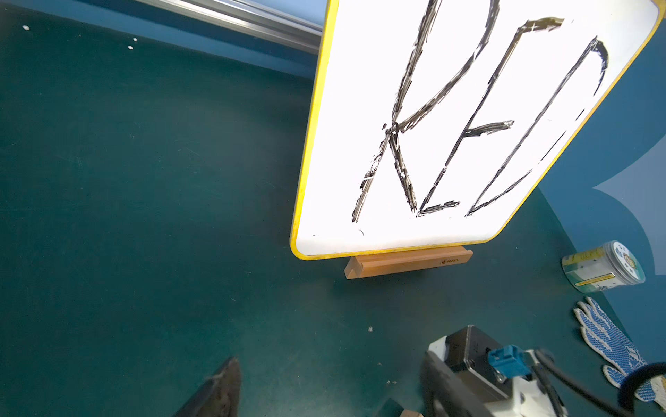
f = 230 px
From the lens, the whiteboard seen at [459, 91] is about 19.4 centimetres away.
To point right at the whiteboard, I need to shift 10.9 centimetres to the right and 9.0 centimetres up.
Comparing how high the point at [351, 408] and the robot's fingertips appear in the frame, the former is lower.
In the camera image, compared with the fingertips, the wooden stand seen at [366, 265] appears higher.
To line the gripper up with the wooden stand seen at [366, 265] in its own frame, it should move 4.2 centimetres to the right and 7.3 centimetres down.
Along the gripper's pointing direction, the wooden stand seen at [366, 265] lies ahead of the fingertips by 15.1 centimetres.
